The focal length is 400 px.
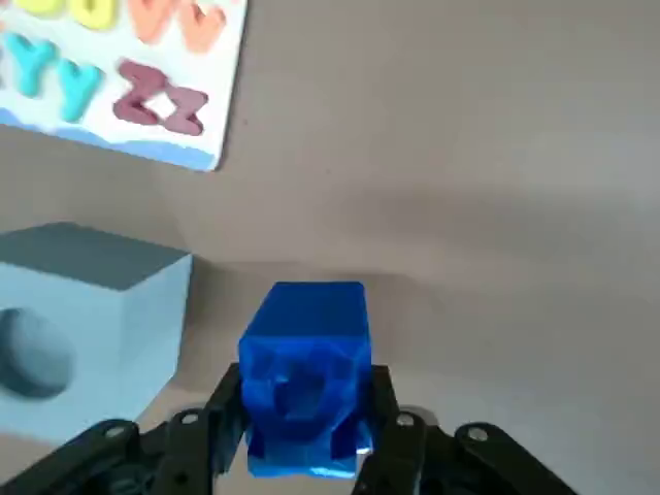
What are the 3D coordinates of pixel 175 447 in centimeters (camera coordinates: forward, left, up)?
(9.3, 3.7, -4.6)

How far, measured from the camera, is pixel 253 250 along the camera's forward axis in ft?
0.846

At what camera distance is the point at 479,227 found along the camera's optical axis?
0.247 m

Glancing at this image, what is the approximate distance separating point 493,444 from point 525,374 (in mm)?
199

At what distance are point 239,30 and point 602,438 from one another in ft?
1.162

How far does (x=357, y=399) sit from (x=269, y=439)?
32 mm

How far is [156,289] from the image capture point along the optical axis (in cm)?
21.9

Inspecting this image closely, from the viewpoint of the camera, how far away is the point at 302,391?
13.2 centimetres

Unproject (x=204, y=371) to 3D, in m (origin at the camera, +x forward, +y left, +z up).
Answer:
(0.280, 0.089, -0.083)

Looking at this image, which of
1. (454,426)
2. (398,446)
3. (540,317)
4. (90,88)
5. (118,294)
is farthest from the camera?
(454,426)

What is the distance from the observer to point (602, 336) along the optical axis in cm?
25.8

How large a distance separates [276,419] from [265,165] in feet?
0.523

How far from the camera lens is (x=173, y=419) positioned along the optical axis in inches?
4.22

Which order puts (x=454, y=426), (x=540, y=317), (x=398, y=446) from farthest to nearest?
(x=454, y=426)
(x=540, y=317)
(x=398, y=446)

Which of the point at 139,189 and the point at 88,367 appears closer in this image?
the point at 88,367

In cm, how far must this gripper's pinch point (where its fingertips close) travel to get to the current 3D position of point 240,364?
3.6

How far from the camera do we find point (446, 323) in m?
0.262

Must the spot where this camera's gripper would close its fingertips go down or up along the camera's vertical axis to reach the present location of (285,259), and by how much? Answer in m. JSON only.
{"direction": "up", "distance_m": 0.047}

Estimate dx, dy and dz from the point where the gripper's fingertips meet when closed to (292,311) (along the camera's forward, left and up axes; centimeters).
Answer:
(0.3, 0.7, 2.7)

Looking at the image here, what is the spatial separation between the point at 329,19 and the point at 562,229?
0.186 metres

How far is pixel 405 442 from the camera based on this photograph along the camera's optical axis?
3.78 inches

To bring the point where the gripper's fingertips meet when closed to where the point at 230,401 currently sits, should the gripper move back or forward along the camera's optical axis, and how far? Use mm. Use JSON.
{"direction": "back", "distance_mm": 36}

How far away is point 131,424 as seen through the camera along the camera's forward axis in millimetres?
105

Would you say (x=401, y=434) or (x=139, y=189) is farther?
(x=139, y=189)

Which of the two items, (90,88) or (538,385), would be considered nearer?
(90,88)

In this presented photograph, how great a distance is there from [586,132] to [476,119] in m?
0.064

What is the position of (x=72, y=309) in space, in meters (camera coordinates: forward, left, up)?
(0.189, 0.123, -0.027)
